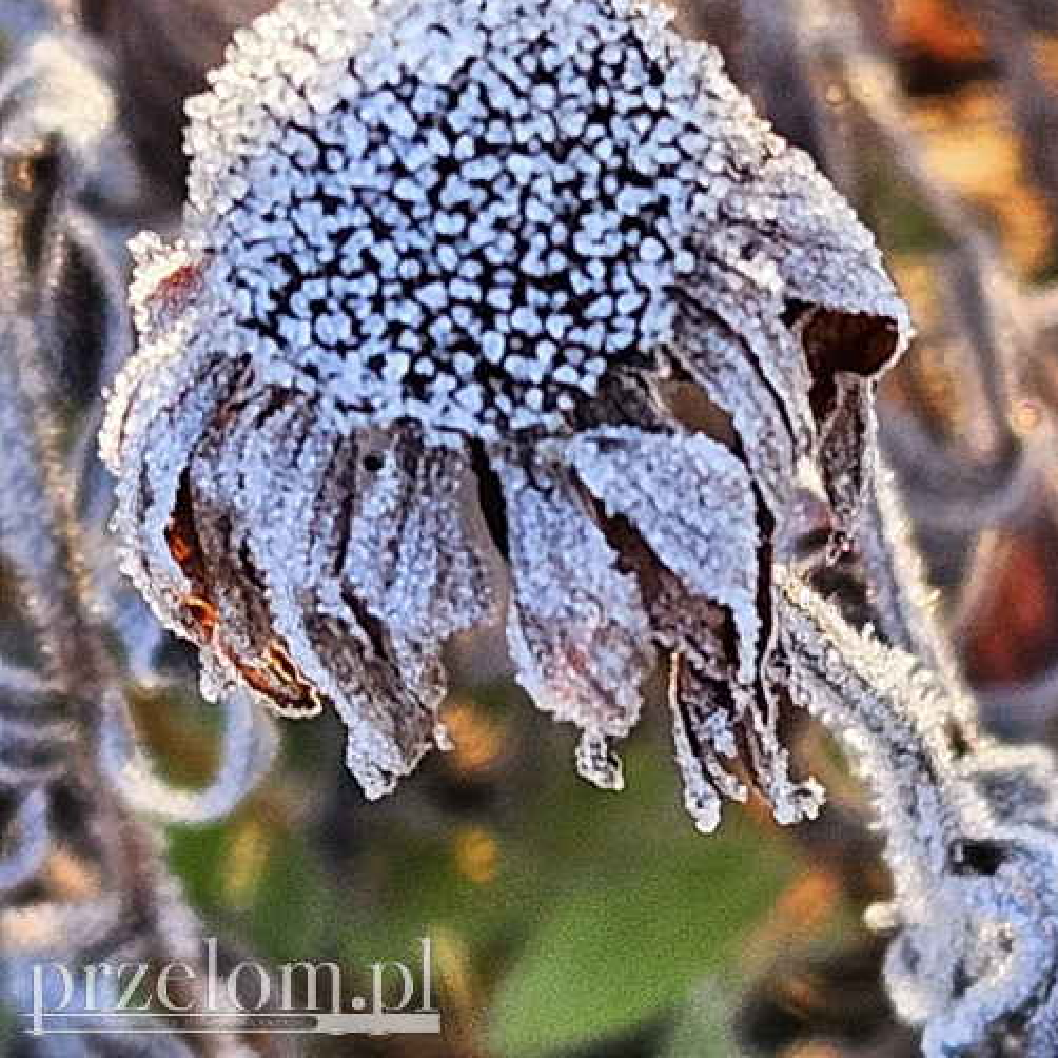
<question>What's the camera's distance to the brown dried petal at pixel (570, 601)?
[A] 238 mm [B] 37 mm [C] 128 mm [D] 69 mm</question>
<answer>C</answer>
<question>need width of the brown dried petal at pixel (570, 601)</question>
<answer>5 mm</answer>
